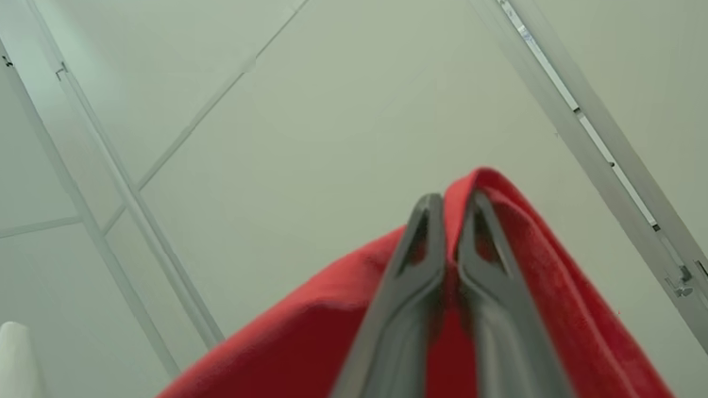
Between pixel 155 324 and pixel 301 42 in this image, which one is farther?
pixel 155 324

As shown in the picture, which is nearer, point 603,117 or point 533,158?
point 603,117

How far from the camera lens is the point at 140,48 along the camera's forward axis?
1.20 metres

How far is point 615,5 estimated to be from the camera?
0.61m

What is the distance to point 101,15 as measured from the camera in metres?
1.25

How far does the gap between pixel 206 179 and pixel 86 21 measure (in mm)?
560

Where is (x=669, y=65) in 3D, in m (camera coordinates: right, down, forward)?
(0.445, -0.189, 0.582)

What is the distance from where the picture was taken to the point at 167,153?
121.8 centimetres

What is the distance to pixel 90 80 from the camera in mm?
1332

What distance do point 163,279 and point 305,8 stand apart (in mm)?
790

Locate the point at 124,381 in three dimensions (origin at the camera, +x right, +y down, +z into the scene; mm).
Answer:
(-498, 400, 1132)

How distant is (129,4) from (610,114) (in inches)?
44.21

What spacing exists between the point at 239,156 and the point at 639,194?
2.685ft

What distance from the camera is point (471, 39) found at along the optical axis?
0.74 metres

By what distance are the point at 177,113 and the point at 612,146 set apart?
96.2 centimetres

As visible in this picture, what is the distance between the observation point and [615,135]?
64.4cm

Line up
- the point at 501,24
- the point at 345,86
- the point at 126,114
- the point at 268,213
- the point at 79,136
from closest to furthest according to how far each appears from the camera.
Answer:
the point at 501,24
the point at 345,86
the point at 268,213
the point at 126,114
the point at 79,136

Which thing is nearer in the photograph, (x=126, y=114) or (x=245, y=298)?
(x=245, y=298)

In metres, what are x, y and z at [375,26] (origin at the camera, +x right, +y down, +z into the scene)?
(0.038, -0.313, 0.833)

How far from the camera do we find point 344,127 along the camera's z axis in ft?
3.02

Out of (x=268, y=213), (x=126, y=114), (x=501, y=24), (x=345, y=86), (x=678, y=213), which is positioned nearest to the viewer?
(x=678, y=213)

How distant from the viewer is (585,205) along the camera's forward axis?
0.69 metres

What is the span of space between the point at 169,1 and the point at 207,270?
0.64m
